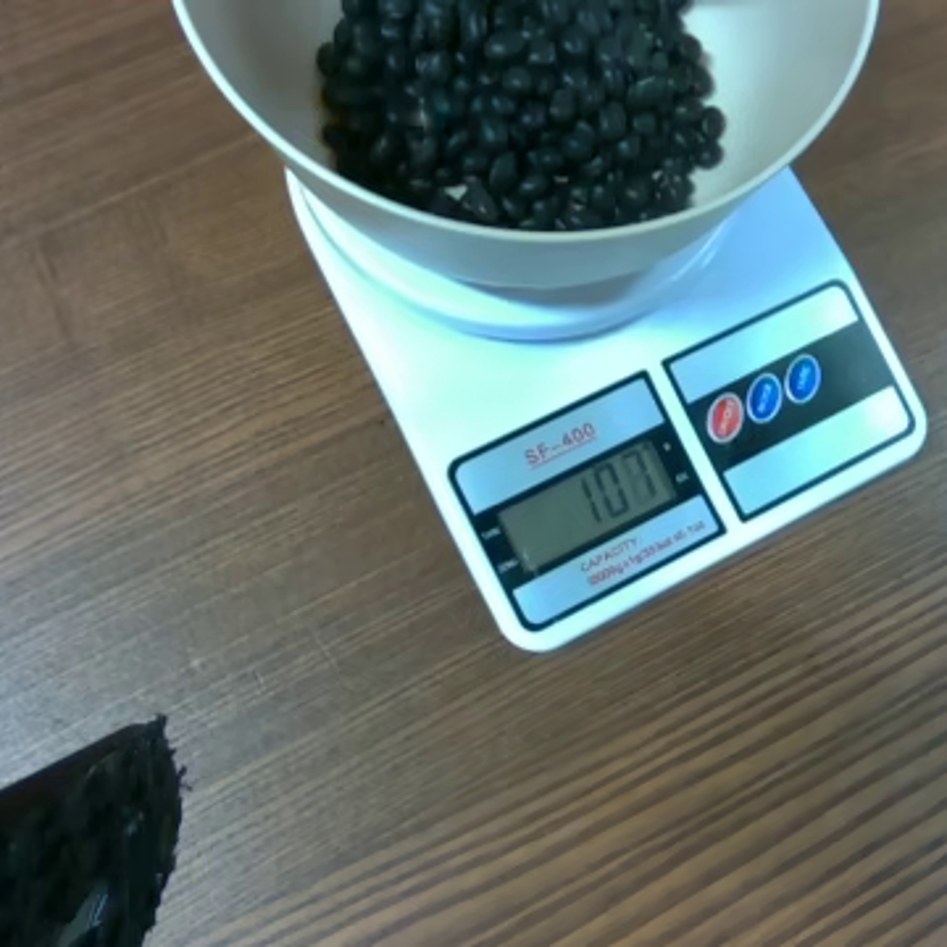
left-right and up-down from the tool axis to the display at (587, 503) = 0.002 meters left, then 0.046 meters down.
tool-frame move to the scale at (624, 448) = 0.009 meters right, then 0.033 meters down, then 0.163 meters forward.
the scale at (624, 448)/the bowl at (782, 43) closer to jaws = The scale.
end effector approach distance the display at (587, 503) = 0.152 meters.
